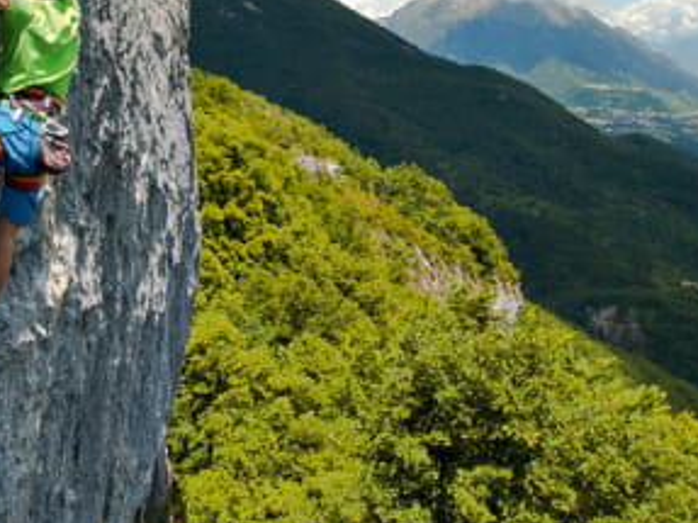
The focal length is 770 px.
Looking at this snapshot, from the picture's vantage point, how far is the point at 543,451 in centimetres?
1795

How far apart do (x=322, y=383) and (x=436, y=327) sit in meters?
9.97

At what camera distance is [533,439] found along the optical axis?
17676mm

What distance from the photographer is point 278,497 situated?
69.0 ft

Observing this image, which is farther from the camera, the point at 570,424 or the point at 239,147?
the point at 239,147

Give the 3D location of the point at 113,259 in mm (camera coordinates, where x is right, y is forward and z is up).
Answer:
(-2750, 8662, 62)

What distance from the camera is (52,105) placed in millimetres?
5367

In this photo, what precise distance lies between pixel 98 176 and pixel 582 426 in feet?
44.7

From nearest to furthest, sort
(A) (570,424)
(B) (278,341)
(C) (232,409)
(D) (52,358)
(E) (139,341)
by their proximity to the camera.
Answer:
(D) (52,358) < (E) (139,341) < (A) (570,424) < (C) (232,409) < (B) (278,341)

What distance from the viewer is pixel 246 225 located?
130 ft

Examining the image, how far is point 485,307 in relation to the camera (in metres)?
21.4

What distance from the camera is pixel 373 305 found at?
139 ft

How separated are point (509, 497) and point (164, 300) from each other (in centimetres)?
961

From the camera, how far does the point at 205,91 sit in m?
62.5

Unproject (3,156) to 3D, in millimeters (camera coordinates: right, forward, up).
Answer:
(-2410, 5026, 730)

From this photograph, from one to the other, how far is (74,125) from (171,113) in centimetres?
413

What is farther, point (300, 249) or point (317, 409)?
point (300, 249)

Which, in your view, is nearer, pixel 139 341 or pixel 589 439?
pixel 139 341

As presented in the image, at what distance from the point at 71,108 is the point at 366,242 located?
46419 millimetres

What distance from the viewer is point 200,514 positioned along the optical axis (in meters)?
21.2

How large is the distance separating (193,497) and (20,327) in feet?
54.0

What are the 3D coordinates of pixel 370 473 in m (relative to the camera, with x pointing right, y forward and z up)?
(0.34, 19.15, -4.73)

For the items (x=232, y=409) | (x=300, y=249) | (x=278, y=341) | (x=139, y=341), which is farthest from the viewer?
(x=300, y=249)
